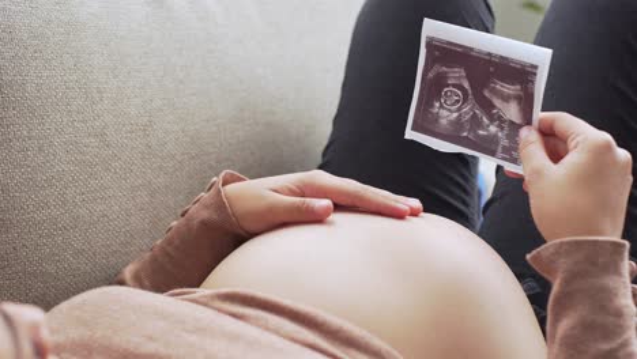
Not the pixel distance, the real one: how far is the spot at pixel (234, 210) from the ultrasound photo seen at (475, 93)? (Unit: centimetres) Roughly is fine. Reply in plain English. Close to 23 cm.
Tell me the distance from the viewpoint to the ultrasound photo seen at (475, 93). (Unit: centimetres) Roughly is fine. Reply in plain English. 94 cm from the camera.
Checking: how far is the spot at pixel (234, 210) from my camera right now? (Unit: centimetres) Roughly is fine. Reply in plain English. Close to 98 cm.
